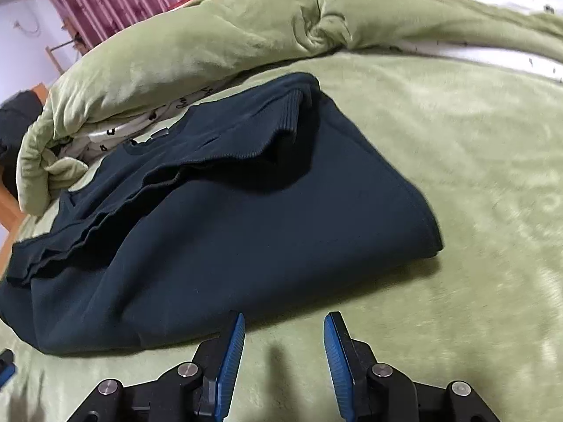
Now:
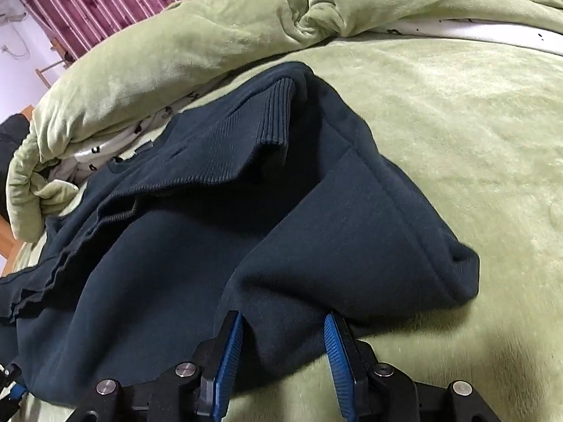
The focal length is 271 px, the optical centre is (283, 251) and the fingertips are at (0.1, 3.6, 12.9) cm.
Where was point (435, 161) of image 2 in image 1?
[407, 165]
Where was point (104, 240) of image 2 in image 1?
[144, 204]
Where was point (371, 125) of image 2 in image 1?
[362, 132]
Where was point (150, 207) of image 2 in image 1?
[188, 178]
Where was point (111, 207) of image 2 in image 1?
[156, 175]
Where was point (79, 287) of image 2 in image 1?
[110, 246]
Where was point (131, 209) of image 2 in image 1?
[174, 178]
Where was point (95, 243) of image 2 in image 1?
[134, 205]
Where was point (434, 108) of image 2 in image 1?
[415, 122]
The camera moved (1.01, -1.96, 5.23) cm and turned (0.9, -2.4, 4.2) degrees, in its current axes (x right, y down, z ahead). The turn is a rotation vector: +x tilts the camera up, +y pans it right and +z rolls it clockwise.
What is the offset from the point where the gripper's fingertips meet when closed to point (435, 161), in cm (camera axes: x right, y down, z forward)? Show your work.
In image 1: (407, 165)
Lens distortion: too large to triangulate
Depth ≈ 14.4 cm
Right of the camera ≈ 9.6 cm
Down from the camera ≈ -5.6 cm
From the fingertips = (right, down, depth) - fingertips = (9.6, -5.6, 14.4) - (0.1, 3.6, 12.9) = (9.5, -9.2, 1.5) cm
Would the fingertips close on that exact spot? no
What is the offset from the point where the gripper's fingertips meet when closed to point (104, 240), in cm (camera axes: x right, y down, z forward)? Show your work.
In image 1: (144, 204)
Lens distortion: too large to triangulate
Depth ≈ 15.0 cm
Right of the camera ≈ -11.7 cm
Down from the camera ≈ -0.7 cm
From the fingertips = (right, down, depth) - fingertips = (-11.7, -0.7, 15.0) - (0.1, 3.6, 12.9) = (-11.8, -4.3, 2.1) cm
Would the fingertips close on that exact spot? no
